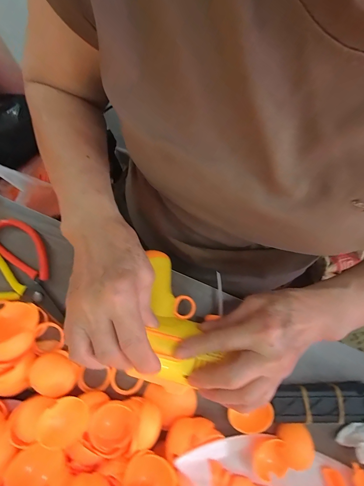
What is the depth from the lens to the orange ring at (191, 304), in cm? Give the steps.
Edge pixels: (184, 295), (184, 319)
Actual span parallel to the image plane ≈ 2.6 cm
Span in the image = 319 - 295 = 24 px
Focal length ≈ 250 px
Depth = focal length · actual span / span in the image = 250 · 2.6 / 24 = 27.1 cm
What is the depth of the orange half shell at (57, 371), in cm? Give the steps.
Edge pixels: (28, 374), (80, 374)
Actual span parallel to the image plane ≈ 5.3 cm
Span in the image = 80 - 28 = 52 px
Depth = focal length · actual span / span in the image = 250 · 5.3 / 52 = 25.5 cm
